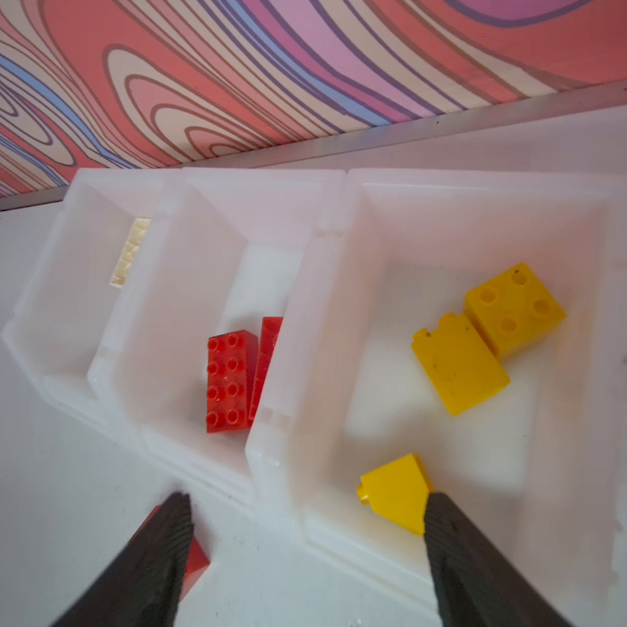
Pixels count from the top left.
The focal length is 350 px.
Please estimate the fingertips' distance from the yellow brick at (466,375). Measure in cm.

around 11.6 centimetres

